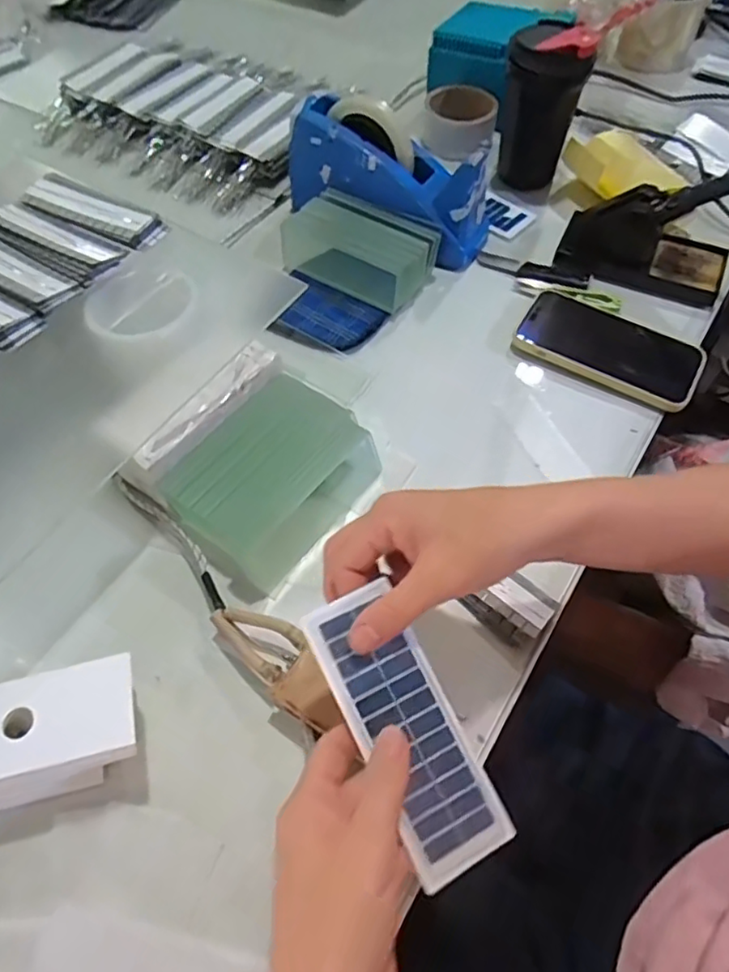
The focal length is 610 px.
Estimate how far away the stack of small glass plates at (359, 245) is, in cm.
60.5
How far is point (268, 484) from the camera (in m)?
0.433
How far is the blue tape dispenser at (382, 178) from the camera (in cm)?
60.9
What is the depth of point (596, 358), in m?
0.549
